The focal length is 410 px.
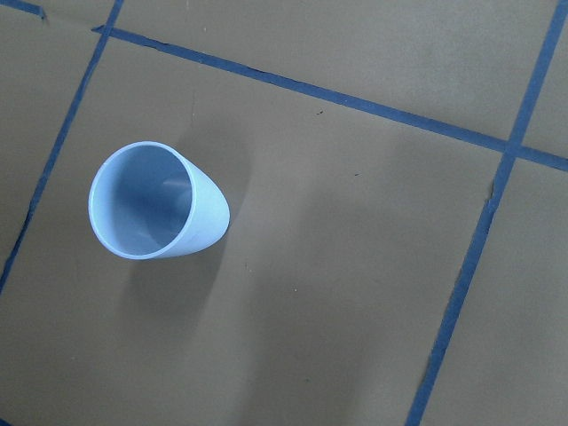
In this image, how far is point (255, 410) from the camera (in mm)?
341

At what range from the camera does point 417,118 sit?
1.131 feet

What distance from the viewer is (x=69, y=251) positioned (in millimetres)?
395

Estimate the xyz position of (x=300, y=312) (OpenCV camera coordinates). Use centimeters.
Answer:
(1.3, 8.5, 34.4)

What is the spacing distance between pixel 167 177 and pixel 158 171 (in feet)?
0.054

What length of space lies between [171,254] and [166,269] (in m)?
0.098

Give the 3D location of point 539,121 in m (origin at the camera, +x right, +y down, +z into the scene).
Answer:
(0.202, -0.072, 0.326)

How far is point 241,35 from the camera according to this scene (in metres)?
0.387

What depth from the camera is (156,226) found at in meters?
0.344

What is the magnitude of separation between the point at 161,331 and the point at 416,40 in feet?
1.113

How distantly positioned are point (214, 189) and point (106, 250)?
14.1 centimetres

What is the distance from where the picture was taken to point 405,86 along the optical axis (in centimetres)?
35.0

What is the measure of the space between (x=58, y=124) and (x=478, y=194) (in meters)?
0.402

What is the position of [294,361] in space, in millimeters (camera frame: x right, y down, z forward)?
(8, 124, 340)

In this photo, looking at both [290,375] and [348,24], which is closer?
[290,375]

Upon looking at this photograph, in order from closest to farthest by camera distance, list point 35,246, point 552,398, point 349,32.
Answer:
point 552,398
point 349,32
point 35,246

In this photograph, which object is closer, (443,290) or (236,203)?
(443,290)

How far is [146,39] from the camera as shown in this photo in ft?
1.337

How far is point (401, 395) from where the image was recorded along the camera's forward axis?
12.61 inches

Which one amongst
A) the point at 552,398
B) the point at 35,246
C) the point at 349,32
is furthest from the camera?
the point at 35,246

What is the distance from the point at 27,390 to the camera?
0.384 m

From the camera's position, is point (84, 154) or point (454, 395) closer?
point (454, 395)

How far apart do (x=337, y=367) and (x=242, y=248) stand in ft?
0.415
